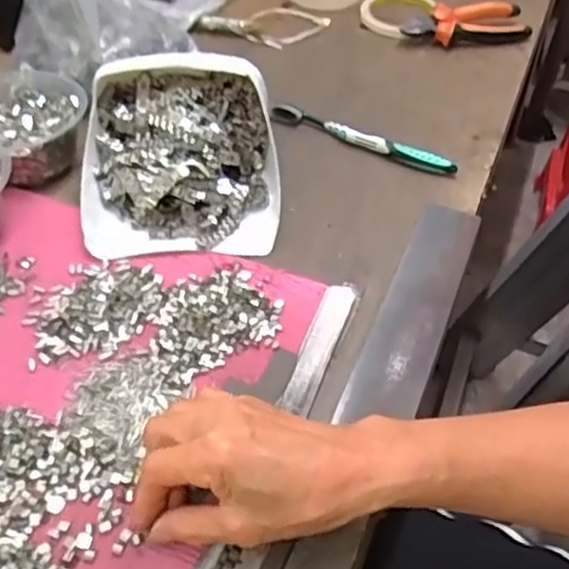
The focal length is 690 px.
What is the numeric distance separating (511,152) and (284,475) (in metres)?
1.487

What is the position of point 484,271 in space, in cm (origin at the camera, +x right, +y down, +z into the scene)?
(43.1, -2.9, 145.0)

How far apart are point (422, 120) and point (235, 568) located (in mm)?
448

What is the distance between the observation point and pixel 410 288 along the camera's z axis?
51.2cm

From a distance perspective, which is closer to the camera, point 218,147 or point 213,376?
point 213,376

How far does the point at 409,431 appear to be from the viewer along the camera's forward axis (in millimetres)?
377

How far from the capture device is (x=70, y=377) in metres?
0.464

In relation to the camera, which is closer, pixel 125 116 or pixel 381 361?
pixel 381 361

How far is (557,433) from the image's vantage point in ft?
1.243

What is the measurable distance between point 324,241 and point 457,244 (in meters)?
0.107

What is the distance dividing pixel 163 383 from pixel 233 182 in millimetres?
187

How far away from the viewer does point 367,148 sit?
62.8cm

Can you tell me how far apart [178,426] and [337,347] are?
0.147 meters

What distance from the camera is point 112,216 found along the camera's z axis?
554 mm

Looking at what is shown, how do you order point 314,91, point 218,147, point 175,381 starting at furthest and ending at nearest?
point 314,91 → point 218,147 → point 175,381

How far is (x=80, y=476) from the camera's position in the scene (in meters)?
0.418

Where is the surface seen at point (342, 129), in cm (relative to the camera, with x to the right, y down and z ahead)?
(5.4, -14.4, 62.4)

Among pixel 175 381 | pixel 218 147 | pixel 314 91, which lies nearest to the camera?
pixel 175 381

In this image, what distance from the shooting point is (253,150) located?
0.584 meters

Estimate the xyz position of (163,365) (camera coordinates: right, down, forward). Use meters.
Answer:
(-0.079, 0.052, 0.464)

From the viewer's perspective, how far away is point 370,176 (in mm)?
608

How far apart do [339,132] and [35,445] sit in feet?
1.206

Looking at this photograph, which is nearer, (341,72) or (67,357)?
(67,357)
